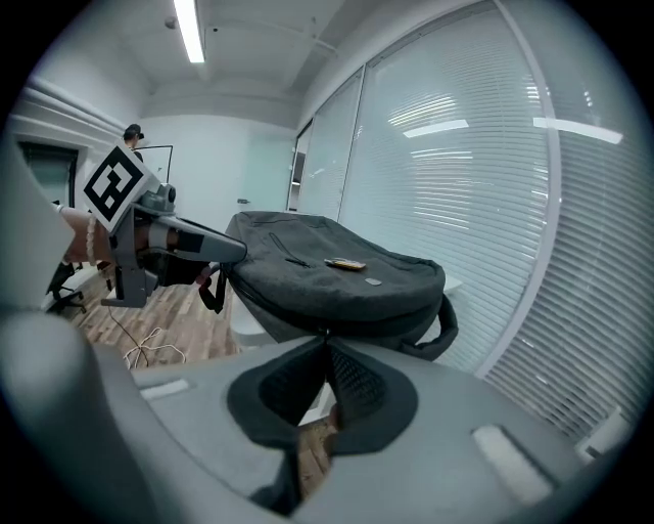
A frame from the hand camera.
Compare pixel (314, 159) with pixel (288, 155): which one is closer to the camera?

Pixel (314, 159) is closer.

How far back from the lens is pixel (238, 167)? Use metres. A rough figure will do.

Roughly 2.2 m.

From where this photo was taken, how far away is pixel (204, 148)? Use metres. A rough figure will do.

I'd say 1.9 m.

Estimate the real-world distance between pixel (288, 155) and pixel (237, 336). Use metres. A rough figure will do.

Approximately 3.2 m.

